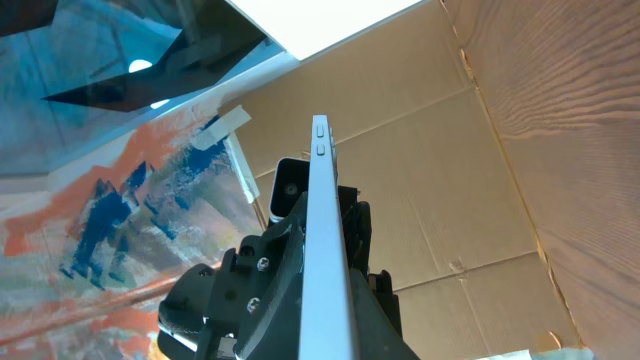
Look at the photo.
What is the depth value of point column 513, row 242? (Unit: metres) Approx. 0.694 metres.
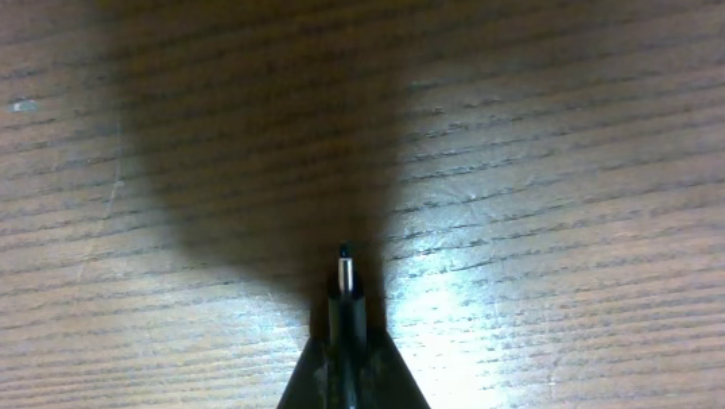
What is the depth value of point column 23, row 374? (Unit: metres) Approx. 0.096 metres.
